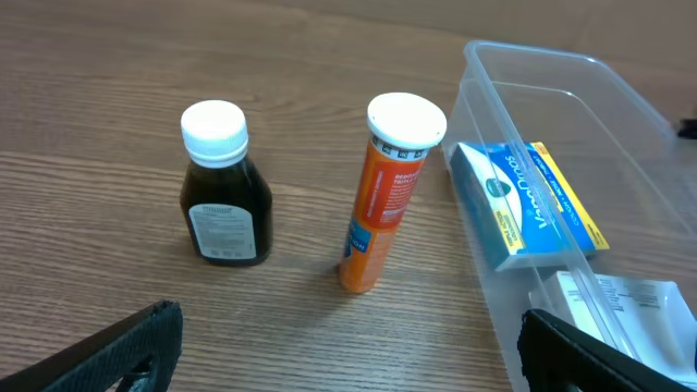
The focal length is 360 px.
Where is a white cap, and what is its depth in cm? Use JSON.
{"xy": [214, 124], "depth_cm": 16.5}
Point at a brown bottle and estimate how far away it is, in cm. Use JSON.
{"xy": [225, 194], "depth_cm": 18.6}
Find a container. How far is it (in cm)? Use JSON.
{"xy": [542, 96], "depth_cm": 34.2}
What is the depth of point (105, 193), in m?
0.263
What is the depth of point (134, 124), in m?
0.316
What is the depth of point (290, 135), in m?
0.336
